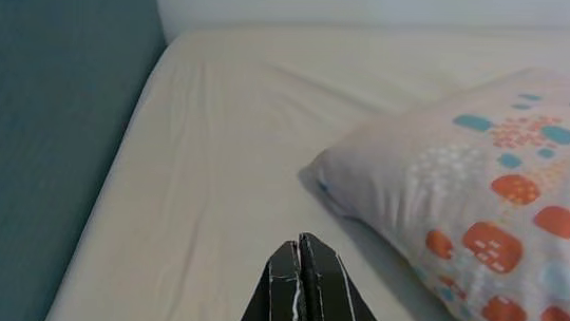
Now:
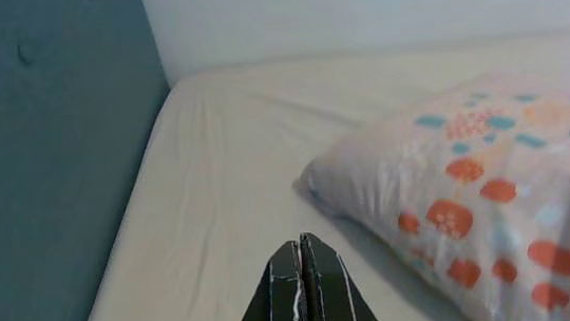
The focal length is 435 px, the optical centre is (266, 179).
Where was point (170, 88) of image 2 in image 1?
[167, 44]
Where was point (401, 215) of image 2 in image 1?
[431, 233]
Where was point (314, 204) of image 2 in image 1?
[321, 199]
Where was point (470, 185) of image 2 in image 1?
[521, 209]
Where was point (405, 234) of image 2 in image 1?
[433, 256]
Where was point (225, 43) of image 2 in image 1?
out of view
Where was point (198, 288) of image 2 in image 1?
[181, 290]
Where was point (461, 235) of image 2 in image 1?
[505, 270]
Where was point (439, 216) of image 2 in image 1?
[479, 243]
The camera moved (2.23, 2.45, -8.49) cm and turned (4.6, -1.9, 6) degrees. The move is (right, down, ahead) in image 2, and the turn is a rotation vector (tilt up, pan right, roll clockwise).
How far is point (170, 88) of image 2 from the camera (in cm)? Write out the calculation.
Match in image 1: (167, 44)
Lens distortion: small
Without the rotation = (167, 44) rotated by (-4.6, 1.9, -6) degrees = (173, 92)
Disparity in y = 92 - 88 = 4 px, too small to triangulate
Estimated depth ≈ 95.2 cm
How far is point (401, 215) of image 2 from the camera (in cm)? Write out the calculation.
Match in image 1: (431, 233)
Lens distortion: small
Without the rotation = (431, 233) rotated by (-4.6, 1.9, -6) degrees = (457, 251)
Disparity in x = 457 - 401 = 56 px
Pixels from centre = 457 - 266 = 191 px
Depth = (focal length * move right - pixels from centre * move ahead) / disparity = (435 * 2.23 - 191 * (-8.49)) / 56 = (970.05 - (-1621.59)) / 56 = 2591.64 / 56 = 46.3 cm
